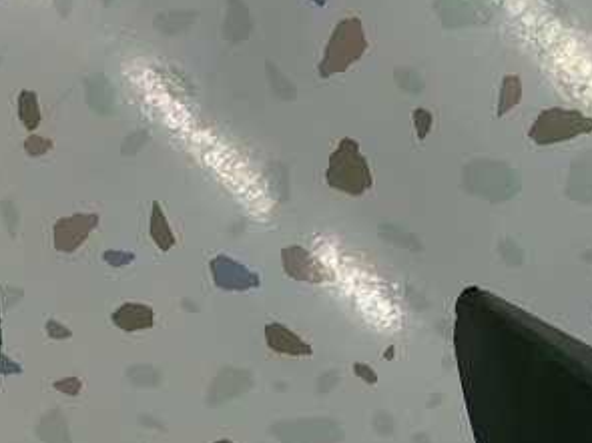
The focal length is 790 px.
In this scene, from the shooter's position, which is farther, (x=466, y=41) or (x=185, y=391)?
(x=185, y=391)

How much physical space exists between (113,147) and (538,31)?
0.14 metres

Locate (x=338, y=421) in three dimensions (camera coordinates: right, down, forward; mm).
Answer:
(16, 76, 302)

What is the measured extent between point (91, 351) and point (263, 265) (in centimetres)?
7.7

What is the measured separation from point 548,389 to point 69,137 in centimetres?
20.2

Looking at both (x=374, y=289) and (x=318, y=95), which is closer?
(x=318, y=95)

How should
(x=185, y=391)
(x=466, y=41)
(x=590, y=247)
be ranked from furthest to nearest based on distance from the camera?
(x=185, y=391)
(x=590, y=247)
(x=466, y=41)

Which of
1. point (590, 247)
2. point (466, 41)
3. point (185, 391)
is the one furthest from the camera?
point (185, 391)

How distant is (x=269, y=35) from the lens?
0.25 metres

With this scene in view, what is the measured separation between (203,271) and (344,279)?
50 millimetres

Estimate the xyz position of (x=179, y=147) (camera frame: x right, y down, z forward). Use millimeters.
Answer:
(-40, -25, 269)

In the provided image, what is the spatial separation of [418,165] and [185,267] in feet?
0.29

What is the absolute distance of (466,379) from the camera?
14.9 centimetres

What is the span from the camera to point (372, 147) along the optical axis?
26.5cm

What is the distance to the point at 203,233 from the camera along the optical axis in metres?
0.28

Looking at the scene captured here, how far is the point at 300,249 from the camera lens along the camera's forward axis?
0.28m

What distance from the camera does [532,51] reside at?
25.2 cm

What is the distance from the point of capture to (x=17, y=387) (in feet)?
1.00

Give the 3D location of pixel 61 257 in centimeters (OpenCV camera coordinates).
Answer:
(-8.6, 1.3, 28.5)

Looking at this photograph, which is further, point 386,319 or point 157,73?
point 386,319

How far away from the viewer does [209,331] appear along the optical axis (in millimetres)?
292

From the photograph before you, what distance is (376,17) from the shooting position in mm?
251
